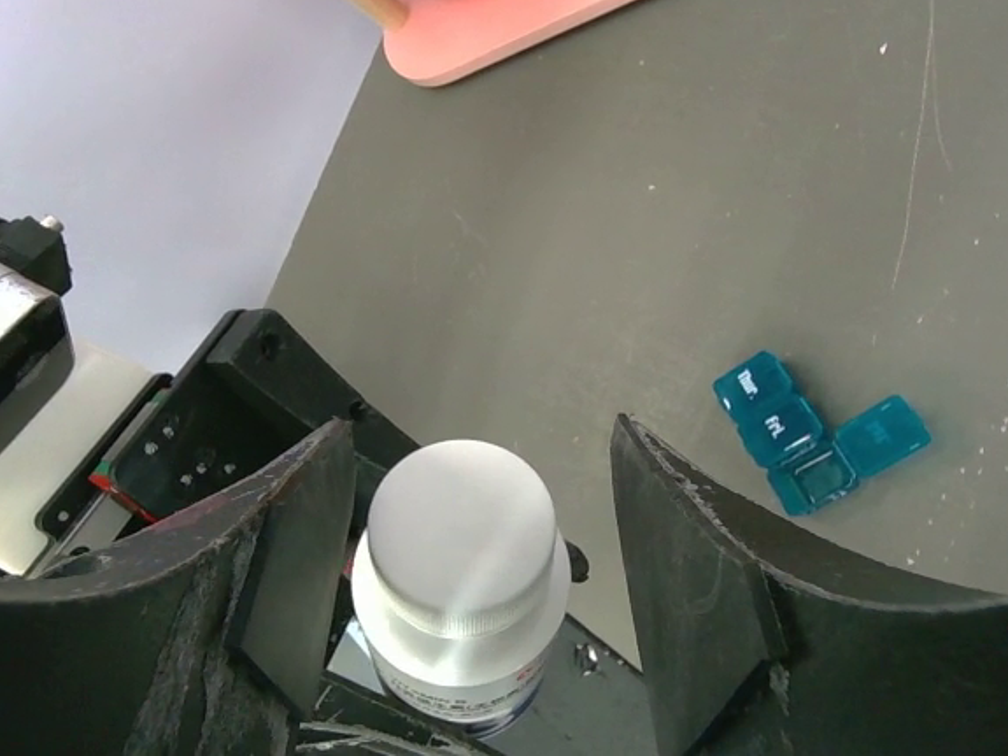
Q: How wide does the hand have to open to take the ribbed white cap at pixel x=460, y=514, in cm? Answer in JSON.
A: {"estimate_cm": 3.7}
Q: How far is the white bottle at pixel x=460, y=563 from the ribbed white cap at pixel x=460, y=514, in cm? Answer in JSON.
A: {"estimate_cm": 1.0}
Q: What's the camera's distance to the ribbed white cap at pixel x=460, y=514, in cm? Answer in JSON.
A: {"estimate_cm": 14.0}
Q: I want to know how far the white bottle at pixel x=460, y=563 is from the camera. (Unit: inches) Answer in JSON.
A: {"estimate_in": 5.3}
